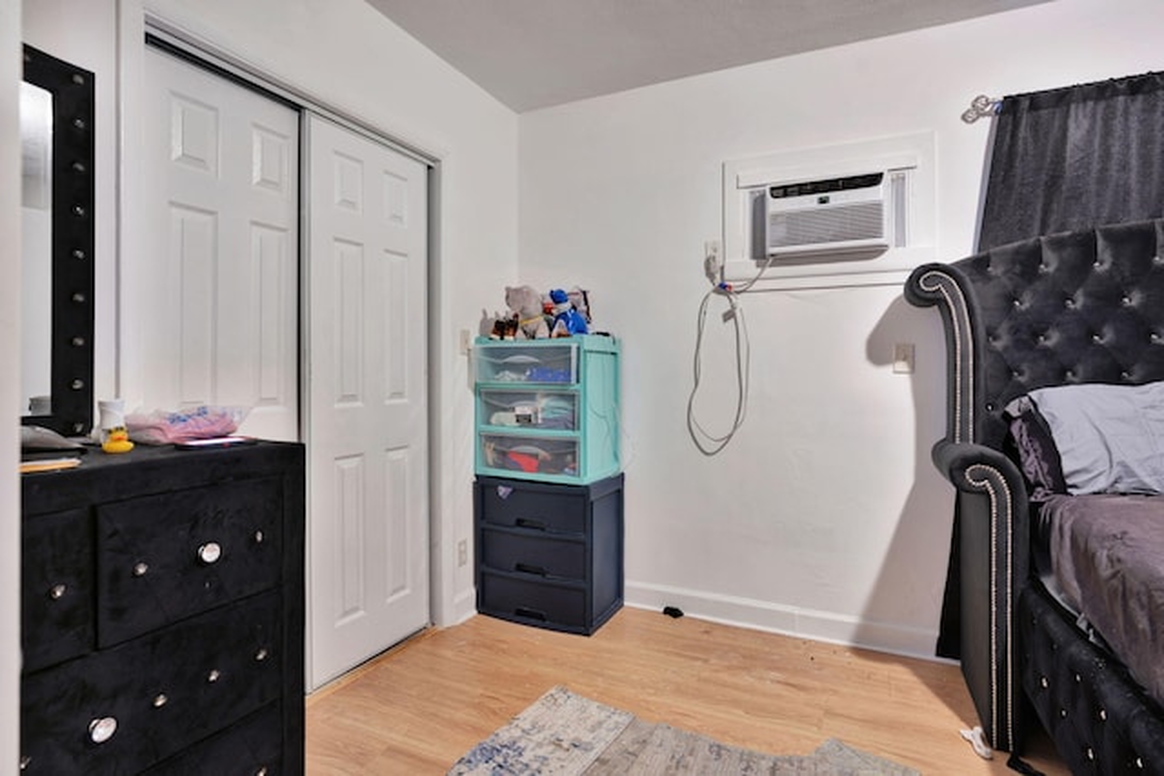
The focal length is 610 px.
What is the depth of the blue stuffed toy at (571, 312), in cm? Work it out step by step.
Endpoints: (562, 289), (562, 336)
Physical span ≈ 20.7 cm
Span in pixels = 336 - 289 = 47 px
Depth = focal length * physical span / span in pixels = 610 * 20.7 / 47 = 268.7 cm
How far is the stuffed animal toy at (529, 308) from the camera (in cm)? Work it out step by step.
Endpoints: (521, 285), (531, 338)
Physical span ≈ 24.2 cm
Span in pixels = sqrt((531 - 521)^2 + (338 - 285)^2) = 54 px
Depth = focal length * physical span / span in pixels = 610 * 24.2 / 54 = 273.4 cm
